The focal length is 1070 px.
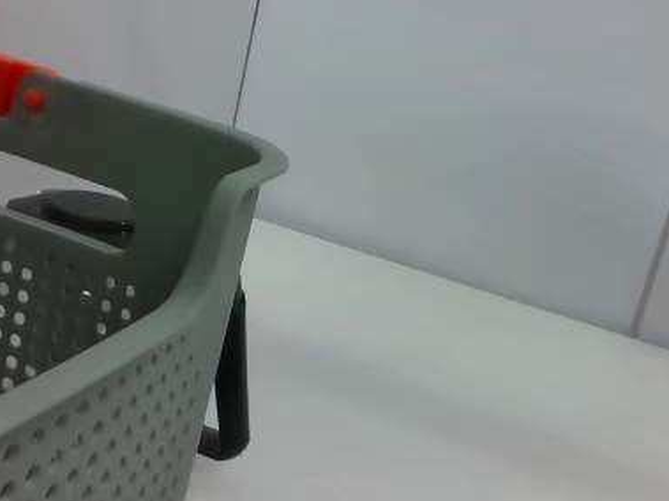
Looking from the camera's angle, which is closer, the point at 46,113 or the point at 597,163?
the point at 46,113

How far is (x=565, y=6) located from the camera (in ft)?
2.82

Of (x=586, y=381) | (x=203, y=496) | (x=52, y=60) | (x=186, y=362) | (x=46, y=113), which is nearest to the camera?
(x=186, y=362)

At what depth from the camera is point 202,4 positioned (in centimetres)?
84.5

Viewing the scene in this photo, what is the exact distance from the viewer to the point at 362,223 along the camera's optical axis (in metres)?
0.95

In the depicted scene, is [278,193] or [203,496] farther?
[278,193]

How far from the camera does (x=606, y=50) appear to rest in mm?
858

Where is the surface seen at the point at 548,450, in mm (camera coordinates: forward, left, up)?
(654, -128, -120)

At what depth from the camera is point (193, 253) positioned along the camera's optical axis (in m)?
0.33

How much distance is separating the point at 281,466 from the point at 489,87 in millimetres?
440

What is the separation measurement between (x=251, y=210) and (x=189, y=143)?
57 millimetres

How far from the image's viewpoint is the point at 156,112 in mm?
404

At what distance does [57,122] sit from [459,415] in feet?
1.14

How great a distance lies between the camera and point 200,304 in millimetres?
318

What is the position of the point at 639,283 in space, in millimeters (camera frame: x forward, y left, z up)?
(892, -249, -26)

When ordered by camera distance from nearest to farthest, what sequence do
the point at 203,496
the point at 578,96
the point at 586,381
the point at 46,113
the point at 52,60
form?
the point at 46,113, the point at 203,496, the point at 52,60, the point at 586,381, the point at 578,96

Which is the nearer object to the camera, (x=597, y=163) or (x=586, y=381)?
(x=586, y=381)

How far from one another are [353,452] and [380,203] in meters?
0.38

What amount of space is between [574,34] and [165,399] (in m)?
0.62

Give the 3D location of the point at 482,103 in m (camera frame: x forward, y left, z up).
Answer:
(0.896, -0.123, 0.123)

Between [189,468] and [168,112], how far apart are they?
0.436 ft

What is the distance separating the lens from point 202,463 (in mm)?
548

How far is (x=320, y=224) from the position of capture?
96.7 cm
